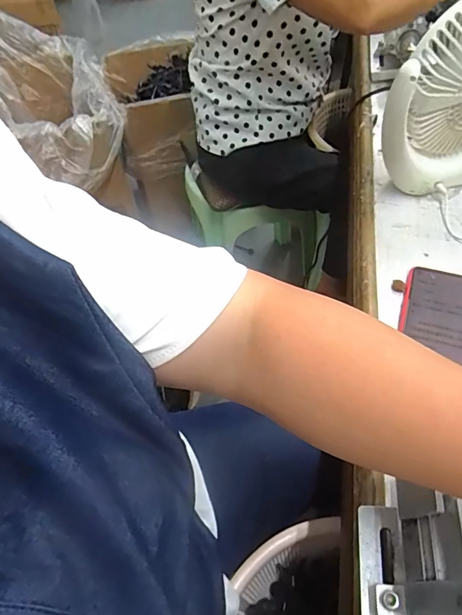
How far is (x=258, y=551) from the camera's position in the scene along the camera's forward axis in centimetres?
46.6

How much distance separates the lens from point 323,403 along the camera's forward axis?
0.229 metres

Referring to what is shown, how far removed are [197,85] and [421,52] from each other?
1.777 feet

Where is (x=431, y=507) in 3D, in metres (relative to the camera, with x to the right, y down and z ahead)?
(0.133, 0.133, 0.248)

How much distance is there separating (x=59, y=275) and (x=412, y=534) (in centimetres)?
26.7

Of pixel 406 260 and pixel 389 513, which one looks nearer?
pixel 389 513

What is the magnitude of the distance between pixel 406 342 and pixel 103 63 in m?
1.633

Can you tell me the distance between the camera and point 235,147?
3.047 ft

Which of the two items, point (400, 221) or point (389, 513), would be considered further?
point (400, 221)

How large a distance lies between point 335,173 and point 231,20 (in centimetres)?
31.2

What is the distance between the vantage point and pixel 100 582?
0.644 ft

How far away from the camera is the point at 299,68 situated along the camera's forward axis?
881 mm

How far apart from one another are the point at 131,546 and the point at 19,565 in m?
0.047

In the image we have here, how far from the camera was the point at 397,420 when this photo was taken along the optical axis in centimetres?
19.9

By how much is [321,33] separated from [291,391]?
800 millimetres

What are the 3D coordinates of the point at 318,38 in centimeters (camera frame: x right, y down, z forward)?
(17.7, -48.6, 83.3)

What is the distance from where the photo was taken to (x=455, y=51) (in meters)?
0.448

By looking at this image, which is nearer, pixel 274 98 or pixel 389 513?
pixel 389 513

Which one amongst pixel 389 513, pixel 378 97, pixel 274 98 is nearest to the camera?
pixel 389 513

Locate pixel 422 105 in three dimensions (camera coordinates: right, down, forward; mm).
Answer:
(228, -226, 492)

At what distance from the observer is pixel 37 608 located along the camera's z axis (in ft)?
0.567

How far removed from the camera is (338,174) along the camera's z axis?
860 millimetres

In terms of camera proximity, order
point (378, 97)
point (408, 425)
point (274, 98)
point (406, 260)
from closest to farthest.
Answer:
point (408, 425), point (406, 260), point (378, 97), point (274, 98)
